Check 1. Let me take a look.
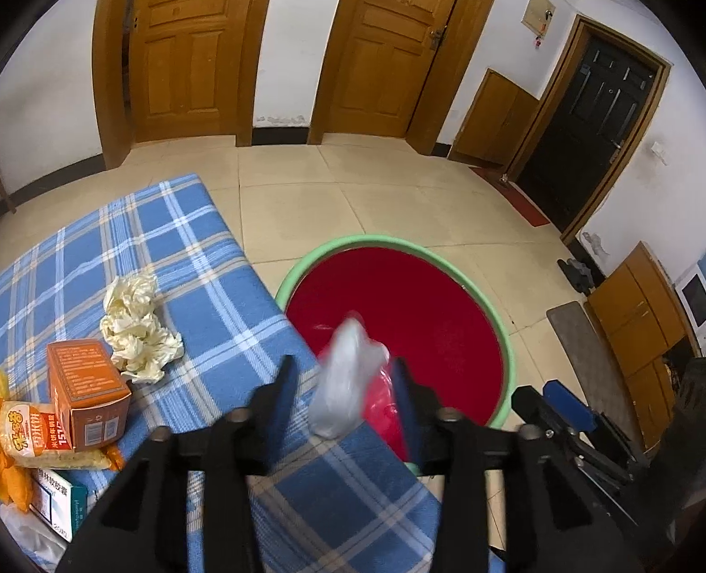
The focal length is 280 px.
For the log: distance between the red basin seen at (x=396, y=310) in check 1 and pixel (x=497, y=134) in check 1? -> approximately 2354 mm
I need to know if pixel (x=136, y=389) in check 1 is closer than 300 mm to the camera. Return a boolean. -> true
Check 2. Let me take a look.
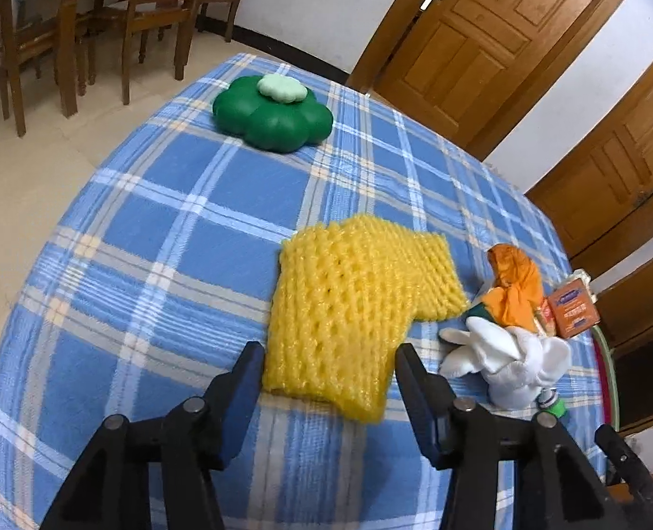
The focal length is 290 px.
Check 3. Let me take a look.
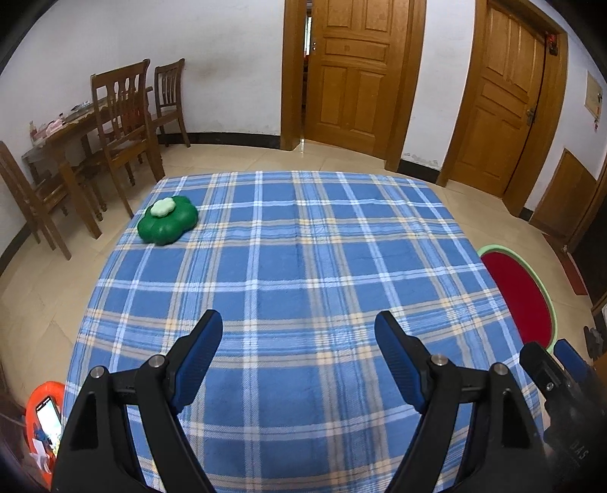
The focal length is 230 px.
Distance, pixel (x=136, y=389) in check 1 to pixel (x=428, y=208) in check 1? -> approximately 1476 mm
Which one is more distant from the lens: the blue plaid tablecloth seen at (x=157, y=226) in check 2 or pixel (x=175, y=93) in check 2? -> pixel (x=175, y=93) in check 2
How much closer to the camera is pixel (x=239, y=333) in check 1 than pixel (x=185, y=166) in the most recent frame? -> 1483 mm
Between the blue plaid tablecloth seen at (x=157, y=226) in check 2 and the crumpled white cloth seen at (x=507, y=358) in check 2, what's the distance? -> approximately 205 mm
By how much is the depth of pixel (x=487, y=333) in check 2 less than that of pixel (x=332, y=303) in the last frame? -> 96 mm
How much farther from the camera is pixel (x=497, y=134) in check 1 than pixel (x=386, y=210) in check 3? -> 1530 mm
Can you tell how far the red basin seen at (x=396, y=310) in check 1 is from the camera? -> approximately 392 mm
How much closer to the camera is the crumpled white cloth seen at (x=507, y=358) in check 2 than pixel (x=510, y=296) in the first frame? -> 993 mm
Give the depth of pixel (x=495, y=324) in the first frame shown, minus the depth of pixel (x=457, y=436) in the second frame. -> 209 mm
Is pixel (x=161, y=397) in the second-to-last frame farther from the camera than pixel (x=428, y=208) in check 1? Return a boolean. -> false
